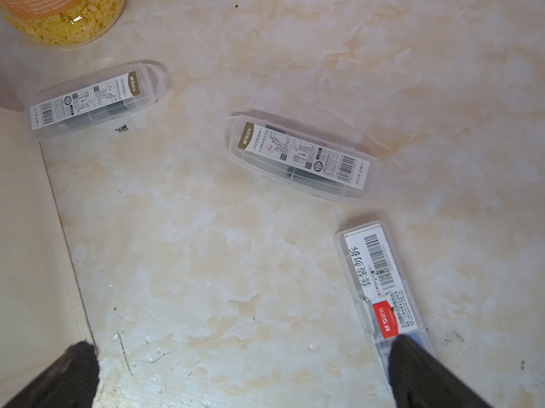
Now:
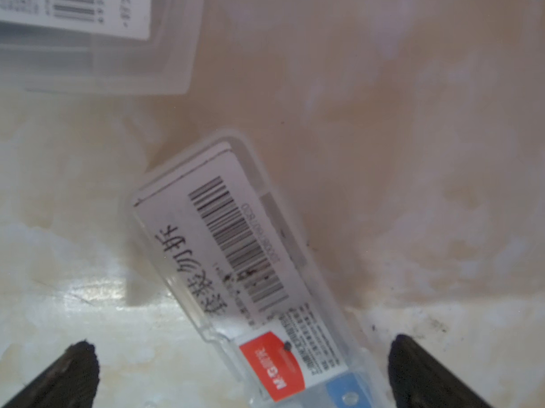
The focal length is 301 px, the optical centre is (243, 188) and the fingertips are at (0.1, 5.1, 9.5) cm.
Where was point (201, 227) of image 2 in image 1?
[366, 250]
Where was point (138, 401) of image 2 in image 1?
[305, 344]
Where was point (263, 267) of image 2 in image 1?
[386, 271]
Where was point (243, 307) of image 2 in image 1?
[376, 286]
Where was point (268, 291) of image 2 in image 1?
[387, 281]
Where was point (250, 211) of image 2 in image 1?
[384, 248]
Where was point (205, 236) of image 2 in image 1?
[367, 254]
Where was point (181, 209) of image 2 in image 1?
[360, 242]
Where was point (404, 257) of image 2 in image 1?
[440, 295]
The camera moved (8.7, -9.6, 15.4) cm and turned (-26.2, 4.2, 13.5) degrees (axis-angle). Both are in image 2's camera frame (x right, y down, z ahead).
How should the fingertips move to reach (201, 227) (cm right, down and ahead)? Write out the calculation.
In image 1: (366, 250)
Lens distortion: small
Corrected for the turn = (366, 250) rotated by (26.2, -4.2, -13.5) degrees = (339, 83)
Disparity in y = 83 - 227 = -144 px
Pixels from centre = 83 - 188 = -105 px
Depth = (focal length * move down - pixels from centre * move ahead) / disparity = (301 * (-9.6) - (-105) * 15.4) / (-144) = (-2889.6 - (-1617)) / (-144) = -1272.6 / (-144) = 8.8 cm
Right of the camera = (x - centre x) * depth / focal length = (201 - 243) * 8.8 / 301 = -1.2 cm
Down from the camera = (y - centre y) * depth / focal length = (227 - 188) * 8.8 / 301 = 1.1 cm
From the fingertips = (right, down, depth) - fingertips = (-1.2, 1.1, 8.8) - (0.1, 5.1, 9.5) = (-1.3, -4.0, -0.7) cm
Between the fingers? no
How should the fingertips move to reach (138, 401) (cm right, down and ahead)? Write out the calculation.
In image 1: (305, 344)
Lens distortion: small
Corrected for the turn = (305, 344) rotated by (26.2, -4.2, -13.5) degrees = (292, 181)
Disparity in y = 181 - 401 = -220 px
Pixels from centre = 181 - 188 = -7 px
Depth = (focal length * move down - pixels from centre * move ahead) / disparity = (301 * (-9.6) - (-7) * 15.4) / (-220) = (-2889.6 - (-107.8)) / (-220) = -2781.8 / (-220) = 12.6 cm
Right of the camera ~ -4.4 cm
Down from the camera ~ 8.4 cm
From the fingertips = (right, down, depth) - fingertips = (-4.4, 8.4, 12.6) - (0.1, 5.1, 9.5) = (-4.5, 3.3, 3.1) cm
Between the fingers? no
